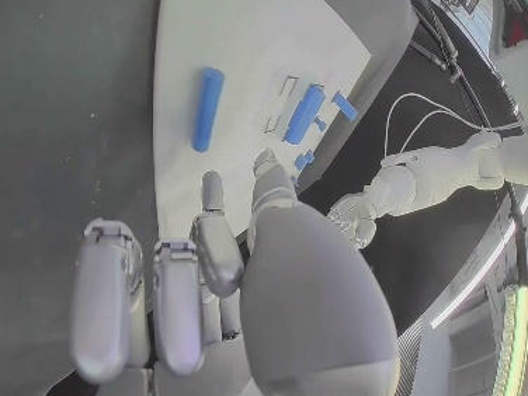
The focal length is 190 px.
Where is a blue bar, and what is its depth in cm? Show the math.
Pixel: (208, 108)
Opposite edges: (202, 152), (213, 69)
Apparent size = √((213 - 202)² + (152 - 69)²) = 84 px
True size ≈ 5.0 cm
Distance = focal length · true size / apparent size = 190 · 5.0 / 84 = 11.3 cm
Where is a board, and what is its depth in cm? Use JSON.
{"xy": [202, 30], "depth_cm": 8.4}
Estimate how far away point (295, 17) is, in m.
0.116
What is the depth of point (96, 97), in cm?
6.9
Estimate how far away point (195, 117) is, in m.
0.129
